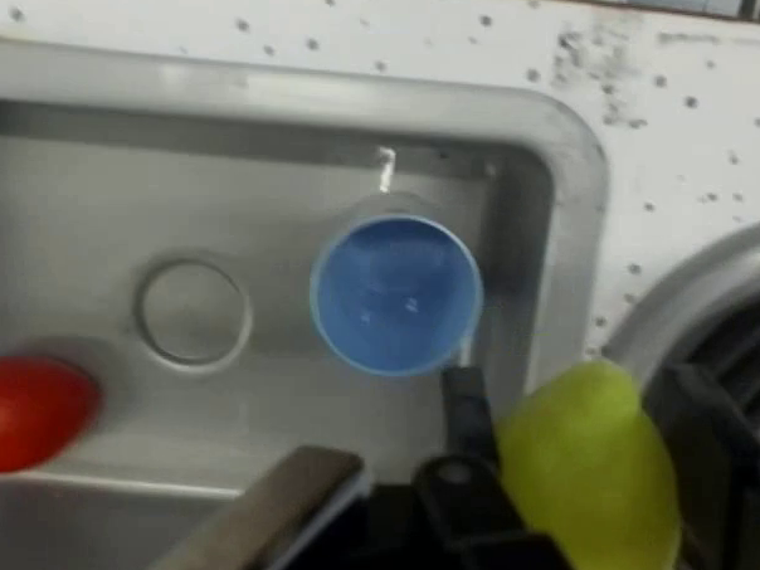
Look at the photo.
**How wide should I open the fingers to get around the blue cup?
1: 0.035 m
2: 0.050 m**
2

**The yellow plastic lemon or the blue cup, farther from camera?
1: the yellow plastic lemon
2: the blue cup**
2

